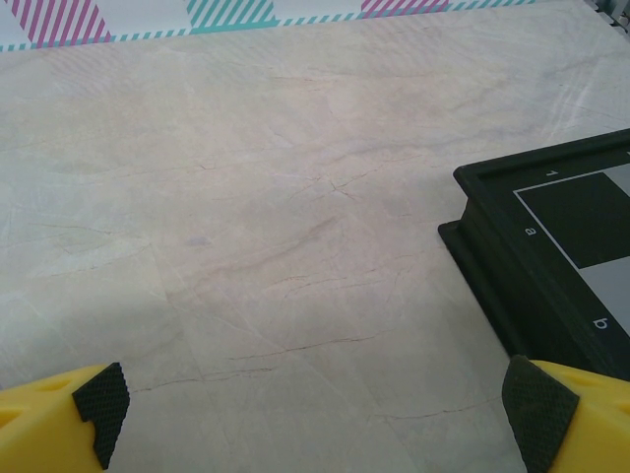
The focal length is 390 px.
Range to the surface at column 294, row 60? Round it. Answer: 32 centimeters
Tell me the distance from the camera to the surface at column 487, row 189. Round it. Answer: 17 centimeters
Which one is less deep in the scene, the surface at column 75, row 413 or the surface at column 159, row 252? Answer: the surface at column 75, row 413
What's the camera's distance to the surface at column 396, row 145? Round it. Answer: 25 centimeters
